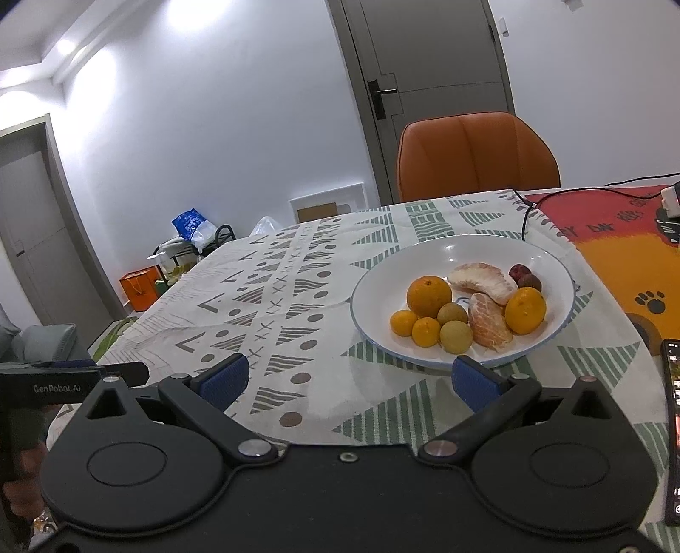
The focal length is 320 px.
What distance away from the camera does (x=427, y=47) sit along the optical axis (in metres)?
1.343

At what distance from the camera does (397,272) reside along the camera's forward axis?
13.54 inches

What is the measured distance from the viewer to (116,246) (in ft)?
7.295

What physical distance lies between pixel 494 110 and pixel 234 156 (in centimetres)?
157.7

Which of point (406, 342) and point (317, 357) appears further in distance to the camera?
point (317, 357)

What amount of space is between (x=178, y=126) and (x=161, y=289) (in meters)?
1.208

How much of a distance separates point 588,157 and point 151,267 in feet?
9.287

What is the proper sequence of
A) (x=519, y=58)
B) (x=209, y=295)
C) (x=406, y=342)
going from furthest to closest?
(x=519, y=58) > (x=209, y=295) > (x=406, y=342)

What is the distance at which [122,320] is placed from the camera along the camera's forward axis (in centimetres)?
228.3

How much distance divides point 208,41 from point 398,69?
119.7 centimetres

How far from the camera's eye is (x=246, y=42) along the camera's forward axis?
4.647ft

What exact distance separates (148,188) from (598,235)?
98.84 inches

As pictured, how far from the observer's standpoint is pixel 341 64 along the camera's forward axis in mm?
1456

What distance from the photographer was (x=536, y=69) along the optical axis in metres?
1.018

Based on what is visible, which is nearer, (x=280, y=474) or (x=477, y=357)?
(x=280, y=474)

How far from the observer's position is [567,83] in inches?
32.48

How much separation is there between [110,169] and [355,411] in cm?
269.8

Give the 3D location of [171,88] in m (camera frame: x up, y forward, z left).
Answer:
(1.271, 1.567, 1.173)

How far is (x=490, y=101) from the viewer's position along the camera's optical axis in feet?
4.724

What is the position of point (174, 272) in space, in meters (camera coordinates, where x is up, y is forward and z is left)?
(0.059, 2.097, 1.282)

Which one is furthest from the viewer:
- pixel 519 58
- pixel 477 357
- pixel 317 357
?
pixel 519 58

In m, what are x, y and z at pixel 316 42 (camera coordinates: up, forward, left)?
(1.330, 1.399, 0.177)
